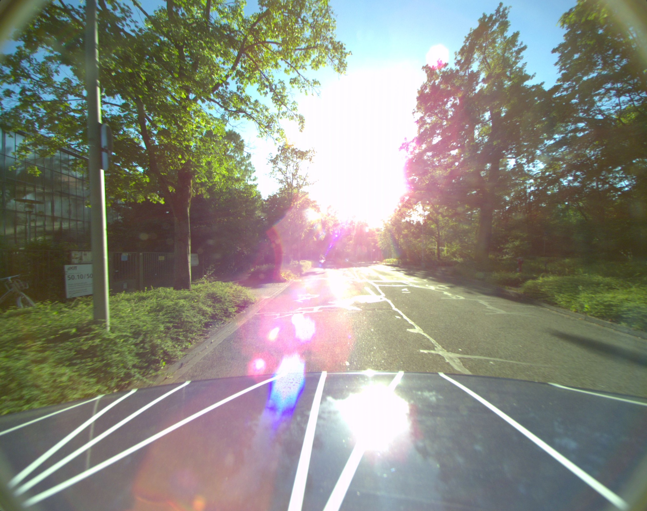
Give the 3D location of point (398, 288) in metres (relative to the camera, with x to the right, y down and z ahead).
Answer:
(4.27, 1.75, 13.13)

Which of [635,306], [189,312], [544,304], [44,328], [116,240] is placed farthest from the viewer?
[116,240]

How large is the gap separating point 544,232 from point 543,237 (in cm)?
690

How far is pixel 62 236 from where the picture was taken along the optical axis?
70.1 feet

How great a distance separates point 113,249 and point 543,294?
67.7ft

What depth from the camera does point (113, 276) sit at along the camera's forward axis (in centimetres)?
832

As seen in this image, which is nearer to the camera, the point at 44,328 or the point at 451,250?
the point at 44,328

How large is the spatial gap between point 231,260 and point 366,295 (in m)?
12.9

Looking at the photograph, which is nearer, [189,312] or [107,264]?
[189,312]

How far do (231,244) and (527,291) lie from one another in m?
15.1

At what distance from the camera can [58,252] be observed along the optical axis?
7.20m

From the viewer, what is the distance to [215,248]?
45.9ft

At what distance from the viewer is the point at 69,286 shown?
268 inches

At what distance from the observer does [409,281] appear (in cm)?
1711

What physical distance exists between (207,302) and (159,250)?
9791mm

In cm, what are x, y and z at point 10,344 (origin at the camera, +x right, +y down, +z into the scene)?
(-372, 103, 269)

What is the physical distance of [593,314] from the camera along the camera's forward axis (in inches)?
219

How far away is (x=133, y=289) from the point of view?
30.3ft

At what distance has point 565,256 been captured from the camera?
30.2 m

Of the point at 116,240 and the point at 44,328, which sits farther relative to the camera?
the point at 116,240

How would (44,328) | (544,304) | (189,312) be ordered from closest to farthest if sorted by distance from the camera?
(44,328) → (189,312) → (544,304)

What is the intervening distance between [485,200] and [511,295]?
11.2 m

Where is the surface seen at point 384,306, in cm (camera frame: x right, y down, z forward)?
(217, 176, 831)
